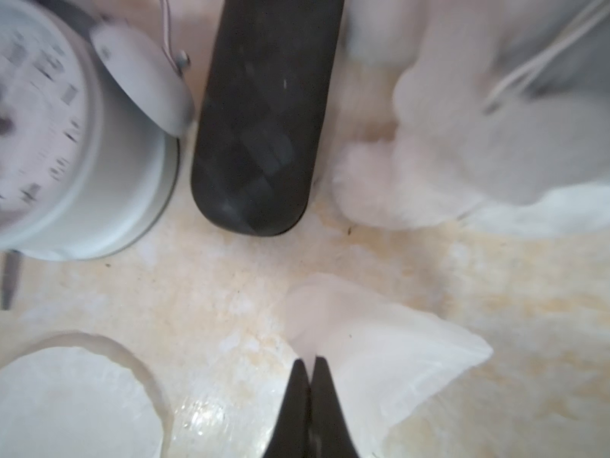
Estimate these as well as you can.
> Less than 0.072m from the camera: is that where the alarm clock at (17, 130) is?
no
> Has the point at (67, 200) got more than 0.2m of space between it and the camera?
no
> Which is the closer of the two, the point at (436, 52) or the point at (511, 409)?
Should be the point at (436, 52).
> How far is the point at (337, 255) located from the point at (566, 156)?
It's about 0.109m.
